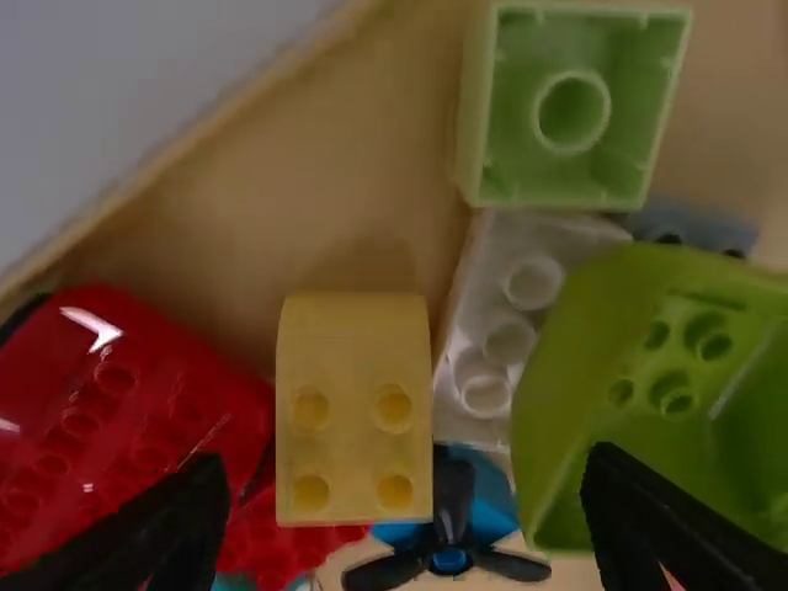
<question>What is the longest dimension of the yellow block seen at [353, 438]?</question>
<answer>About 5.1 cm</answer>
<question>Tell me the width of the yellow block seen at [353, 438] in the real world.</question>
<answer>About 3.3 cm</answer>
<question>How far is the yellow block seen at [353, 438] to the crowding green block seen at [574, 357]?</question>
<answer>About 4.9 cm</answer>
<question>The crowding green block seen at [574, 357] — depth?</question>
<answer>About 10.0 cm</answer>
